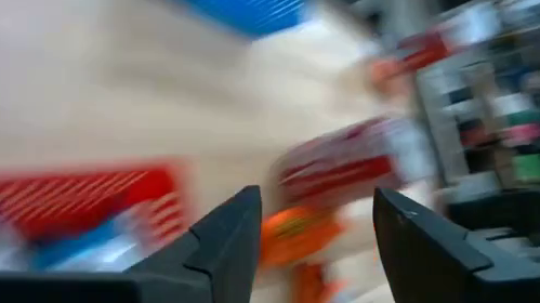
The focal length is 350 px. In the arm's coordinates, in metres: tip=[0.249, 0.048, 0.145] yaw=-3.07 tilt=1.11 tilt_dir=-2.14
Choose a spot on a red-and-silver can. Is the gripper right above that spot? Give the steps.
Red-and-silver can: at (369, 156)
Where the gripper would land: (132, 246)
Gap right in the picture ≈ 0.142 m
Gap up in the picture ≈ 0.080 m
Picture right, in the arm's axes = (cos(yaw), sin(yaw)) = (cos(-3.07), sin(-3.07)) = (-0.997, -0.072)
Picture up, in the arm's axes = (-sin(yaw), cos(yaw)) = (0.072, -0.997)
Move = gap right · picture right + gap up · picture up = 0.142 · (-0.997, -0.072) + 0.080 · (0.072, -0.997) = (-0.136, -0.090) m
New position = tip + move = (0.249, 0.048) + (-0.136, -0.090) = (0.113, -0.042) m
Length of the move = √((-0.136)² + (-0.090)²) = 0.163 m
Lined up (within 0.02 m)? 0.163 ≥ 0.02, so no
